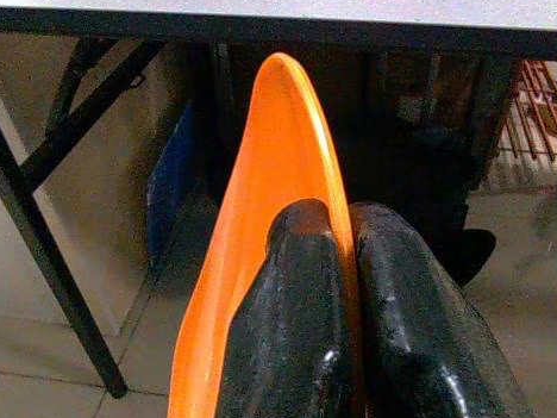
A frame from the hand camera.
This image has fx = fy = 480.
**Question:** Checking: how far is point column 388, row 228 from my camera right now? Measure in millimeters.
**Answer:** Its depth is about 78 millimeters.

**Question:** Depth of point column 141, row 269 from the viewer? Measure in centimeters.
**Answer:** Somewhere near 103.4 centimeters.

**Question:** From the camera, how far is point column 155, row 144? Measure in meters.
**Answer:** Around 1.032 meters.

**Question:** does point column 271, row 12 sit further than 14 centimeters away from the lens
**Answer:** yes

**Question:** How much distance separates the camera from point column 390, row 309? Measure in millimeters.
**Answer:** The camera is 65 millimeters from point column 390, row 309.

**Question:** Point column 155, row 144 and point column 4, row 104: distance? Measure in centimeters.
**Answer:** That's roughly 41.5 centimeters.

